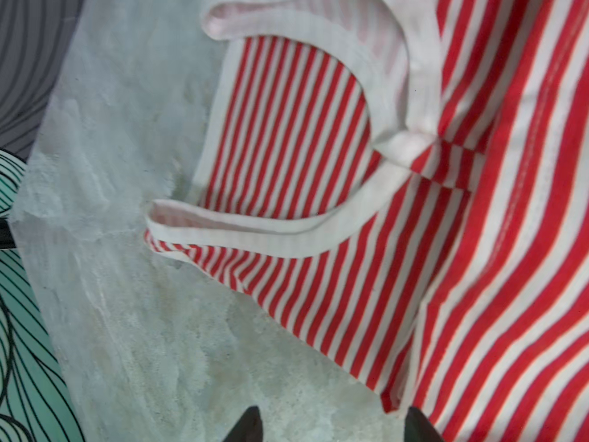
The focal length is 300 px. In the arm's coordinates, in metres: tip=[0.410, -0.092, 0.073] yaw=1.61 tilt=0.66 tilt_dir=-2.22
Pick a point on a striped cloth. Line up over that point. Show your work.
Striped cloth: pixel (494, 222)
Going straight down, the gripper lands at: (392, 354)
Error right in the image ~ 0.041 m
Error up in the image ~ 0.058 m
Image right, in the arm's axes = (cos(yaw), sin(yaw)) = (cos(1.61), sin(1.61)) = (-0.039, 0.999)
Image up, in the arm's axes = (-sin(yaw), cos(yaw)) = (-0.999, -0.039)
Move = error right * image right + error up * image up = 0.041 * (-0.039, 0.999) + 0.058 * (-0.999, -0.039) = (-0.060, 0.039) m
Target = tip + move = (0.410, -0.092) + (-0.060, 0.039) = (0.350, -0.053) m
Length of the move = sqrt((-0.060)**2 + 0.039**2) = 0.072 m
Lined up to begin with (within 0.02 m)? 0.072 >= 0.02, so no
